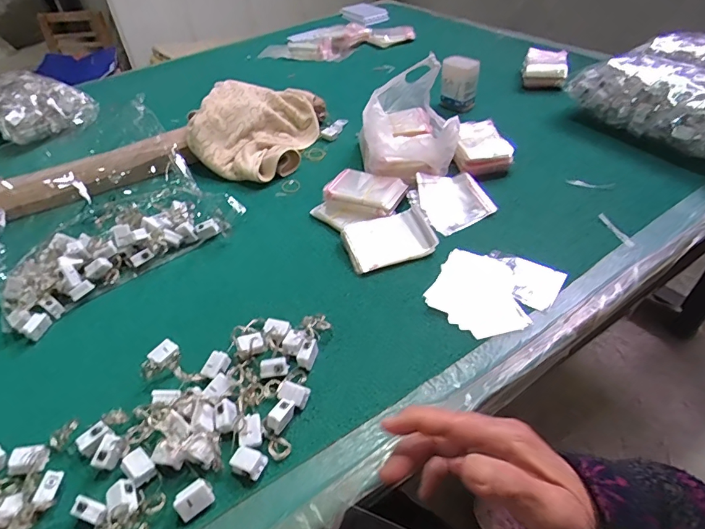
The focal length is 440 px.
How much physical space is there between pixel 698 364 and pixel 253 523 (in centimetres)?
117.2

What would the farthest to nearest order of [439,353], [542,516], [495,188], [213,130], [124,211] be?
[213,130]
[495,188]
[124,211]
[439,353]
[542,516]

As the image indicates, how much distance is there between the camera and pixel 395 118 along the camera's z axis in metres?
0.753

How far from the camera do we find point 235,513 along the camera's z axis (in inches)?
13.65

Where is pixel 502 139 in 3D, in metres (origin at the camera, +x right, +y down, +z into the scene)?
(0.232, -0.192, 0.685)

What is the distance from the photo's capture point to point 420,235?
56.6 centimetres

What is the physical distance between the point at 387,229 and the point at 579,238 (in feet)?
0.827

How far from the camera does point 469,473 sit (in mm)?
233

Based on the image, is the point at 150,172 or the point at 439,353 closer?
the point at 439,353

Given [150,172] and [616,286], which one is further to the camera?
[150,172]

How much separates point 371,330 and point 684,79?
653 mm

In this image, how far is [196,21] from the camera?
222.0 centimetres

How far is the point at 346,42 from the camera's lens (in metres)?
1.157

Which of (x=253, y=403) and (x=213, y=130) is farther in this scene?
(x=213, y=130)

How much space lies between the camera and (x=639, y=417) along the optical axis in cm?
97.7

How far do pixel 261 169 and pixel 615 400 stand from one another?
0.937 meters

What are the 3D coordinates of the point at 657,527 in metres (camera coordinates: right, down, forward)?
(0.175, 0.151, 0.251)

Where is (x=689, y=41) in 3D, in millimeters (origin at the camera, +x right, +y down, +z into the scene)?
(604, -400, 806)

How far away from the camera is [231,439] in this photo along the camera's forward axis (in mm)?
378

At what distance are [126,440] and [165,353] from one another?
0.305ft

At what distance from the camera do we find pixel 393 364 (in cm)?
44.8

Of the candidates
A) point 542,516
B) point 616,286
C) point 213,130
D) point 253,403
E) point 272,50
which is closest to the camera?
point 542,516

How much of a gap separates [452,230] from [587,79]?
1.427ft
